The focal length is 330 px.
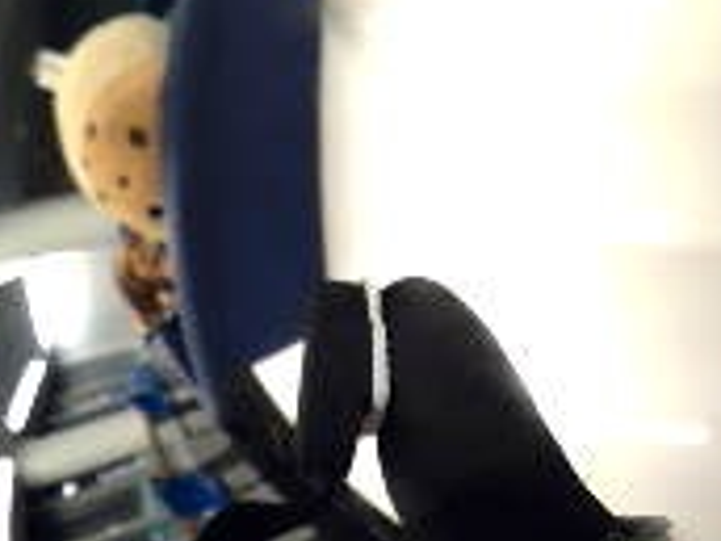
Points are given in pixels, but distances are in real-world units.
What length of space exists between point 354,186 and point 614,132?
5.39 inches

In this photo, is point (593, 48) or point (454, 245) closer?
point (593, 48)

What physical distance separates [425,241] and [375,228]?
0.108 feet

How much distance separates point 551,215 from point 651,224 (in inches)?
1.62

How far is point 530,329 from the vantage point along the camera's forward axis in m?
0.136

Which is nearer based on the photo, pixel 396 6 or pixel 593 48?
pixel 593 48

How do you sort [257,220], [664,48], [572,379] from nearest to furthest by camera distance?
[664,48], [572,379], [257,220]

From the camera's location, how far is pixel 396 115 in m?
0.157

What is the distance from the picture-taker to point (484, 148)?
13.1cm

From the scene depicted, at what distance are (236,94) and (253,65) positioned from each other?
2.1 centimetres

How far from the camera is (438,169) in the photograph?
5.85 inches

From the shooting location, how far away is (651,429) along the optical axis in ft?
0.345

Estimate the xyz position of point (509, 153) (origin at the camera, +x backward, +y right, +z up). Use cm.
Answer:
(-12.4, 6.4, 5.0)

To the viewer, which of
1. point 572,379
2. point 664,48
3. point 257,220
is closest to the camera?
point 664,48

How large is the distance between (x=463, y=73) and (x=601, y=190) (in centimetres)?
8.1

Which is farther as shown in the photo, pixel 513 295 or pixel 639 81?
pixel 513 295

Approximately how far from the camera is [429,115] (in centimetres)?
14.5

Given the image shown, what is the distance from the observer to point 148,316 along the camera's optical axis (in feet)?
0.857

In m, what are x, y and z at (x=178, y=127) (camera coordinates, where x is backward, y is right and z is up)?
(-0.128, -0.084, 0.062)

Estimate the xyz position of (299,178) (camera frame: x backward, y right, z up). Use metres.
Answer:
(-0.190, -0.037, 0.055)

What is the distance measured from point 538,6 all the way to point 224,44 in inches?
6.01

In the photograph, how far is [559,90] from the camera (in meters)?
0.103

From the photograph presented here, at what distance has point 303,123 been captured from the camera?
184 mm
